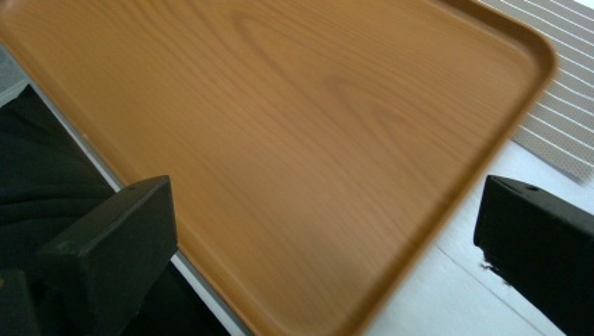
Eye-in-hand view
Input: distance the point at (x=399, y=238) and the tray near (x=280, y=126)
Report lengths in millimetres. Leave out the unit.
Output: 99
Input: Say which is more distant from the camera: the tray near (x=280, y=126) or the point at (x=399, y=238).
Output: tray near (x=280, y=126)
Input: What depth does the camera see the point at (x=516, y=200) at in millimetres? Leave out the unit.
Output: 78
Input: How much more distant from the viewpoint is the point at (x=76, y=59) than the point at (x=259, y=199) in millimetres? Leave out the unit.
Output: 51
